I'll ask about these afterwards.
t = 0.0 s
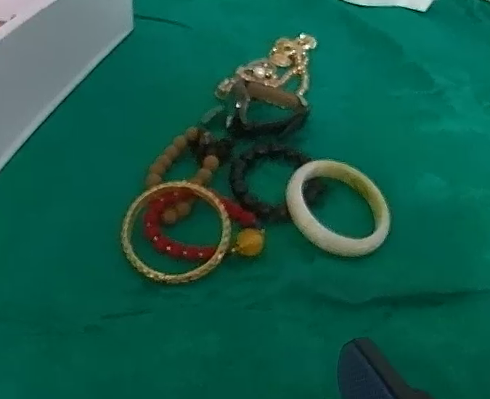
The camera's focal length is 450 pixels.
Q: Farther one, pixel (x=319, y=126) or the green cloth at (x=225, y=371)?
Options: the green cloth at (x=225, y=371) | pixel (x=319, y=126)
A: pixel (x=319, y=126)
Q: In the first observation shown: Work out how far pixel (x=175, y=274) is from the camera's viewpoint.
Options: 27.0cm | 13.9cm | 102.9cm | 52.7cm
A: 27.0cm
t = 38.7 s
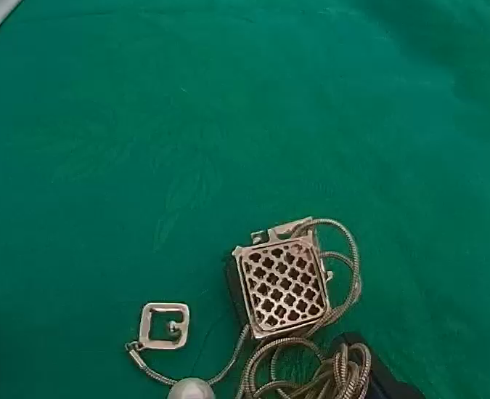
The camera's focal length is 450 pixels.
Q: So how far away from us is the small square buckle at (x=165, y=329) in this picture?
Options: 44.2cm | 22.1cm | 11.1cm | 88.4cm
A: 11.1cm
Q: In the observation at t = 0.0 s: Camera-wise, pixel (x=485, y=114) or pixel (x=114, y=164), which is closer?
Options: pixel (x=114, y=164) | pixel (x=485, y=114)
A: pixel (x=114, y=164)
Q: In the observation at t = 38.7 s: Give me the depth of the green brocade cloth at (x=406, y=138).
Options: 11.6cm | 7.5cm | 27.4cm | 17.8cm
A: 17.8cm
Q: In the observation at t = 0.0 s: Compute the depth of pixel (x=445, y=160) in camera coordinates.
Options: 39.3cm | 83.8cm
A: 39.3cm
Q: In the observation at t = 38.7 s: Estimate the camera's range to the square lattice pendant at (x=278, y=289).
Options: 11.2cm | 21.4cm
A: 11.2cm
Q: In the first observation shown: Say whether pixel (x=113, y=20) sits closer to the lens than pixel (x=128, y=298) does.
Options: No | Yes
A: No
